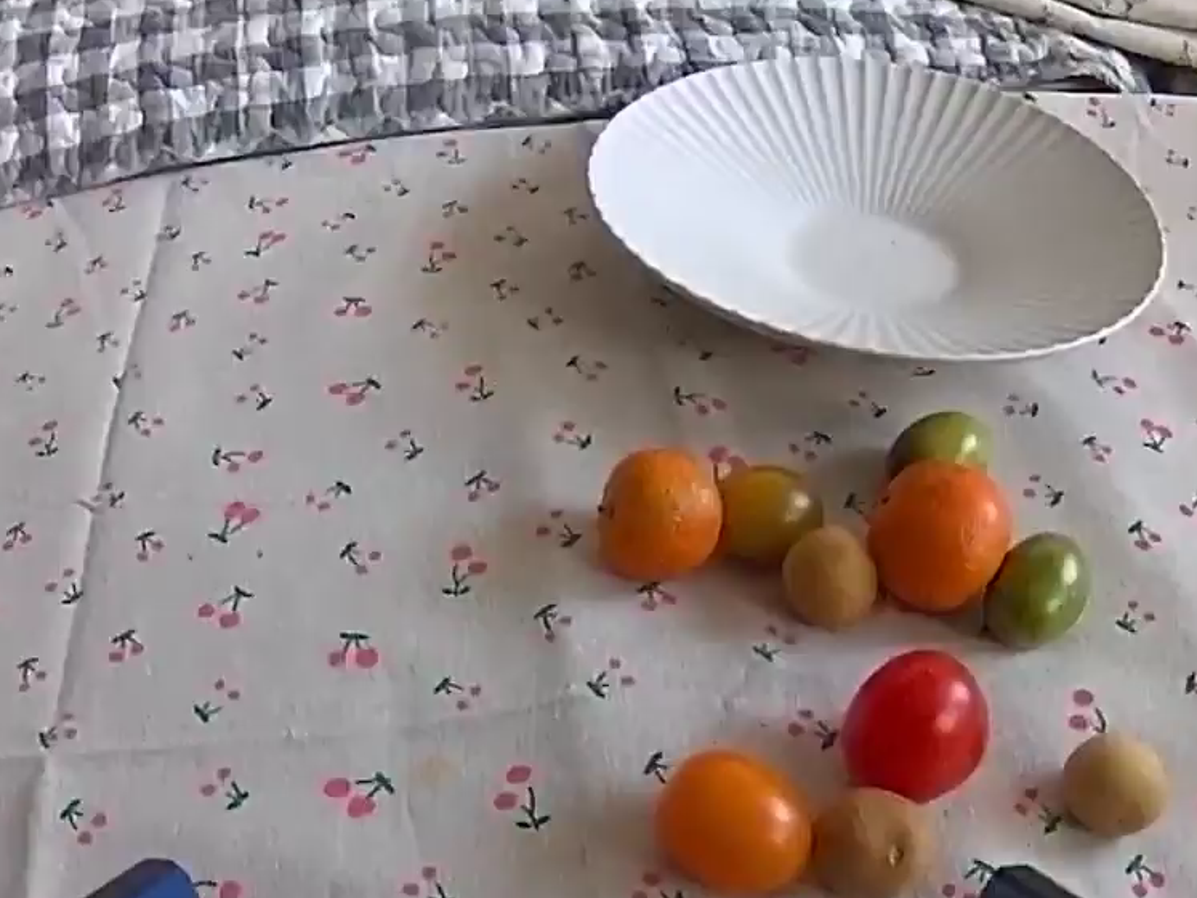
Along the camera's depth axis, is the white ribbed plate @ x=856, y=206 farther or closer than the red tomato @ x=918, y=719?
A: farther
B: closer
A
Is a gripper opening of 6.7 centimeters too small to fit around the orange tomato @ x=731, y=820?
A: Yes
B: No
B
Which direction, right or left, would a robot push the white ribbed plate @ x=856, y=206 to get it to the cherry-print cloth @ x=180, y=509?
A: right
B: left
B
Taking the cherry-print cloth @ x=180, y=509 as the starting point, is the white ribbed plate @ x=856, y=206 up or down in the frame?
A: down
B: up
B
